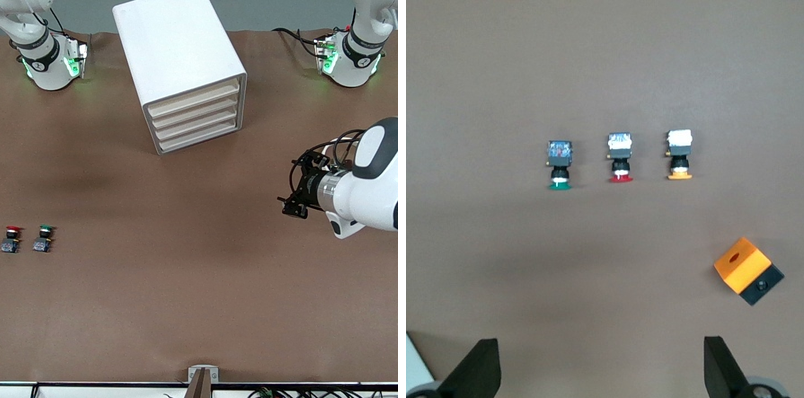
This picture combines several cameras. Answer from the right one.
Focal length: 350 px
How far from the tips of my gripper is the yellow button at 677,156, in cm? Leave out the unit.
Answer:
43.7
